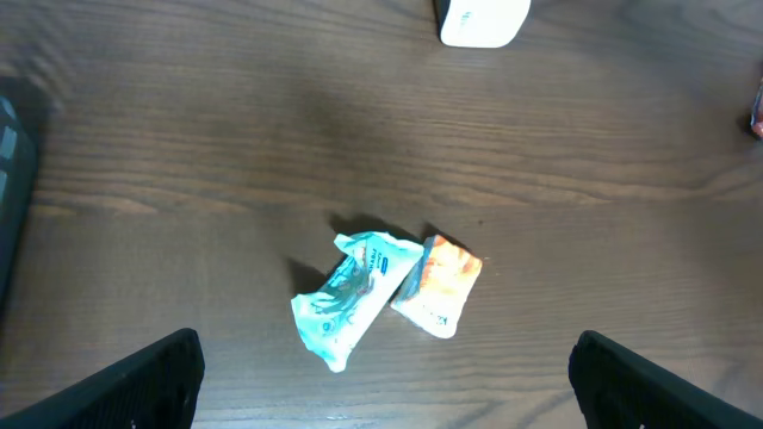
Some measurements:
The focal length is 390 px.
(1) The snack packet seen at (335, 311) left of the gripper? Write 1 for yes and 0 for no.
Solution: 1
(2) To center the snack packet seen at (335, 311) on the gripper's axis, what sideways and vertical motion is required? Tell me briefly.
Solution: Move 3.8 centimetres left and 12.5 centimetres down.
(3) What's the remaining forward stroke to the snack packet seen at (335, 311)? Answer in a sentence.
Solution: The remaining forward travel before the fingers are even with the snack packet seen at (335, 311) is 16.3 centimetres.
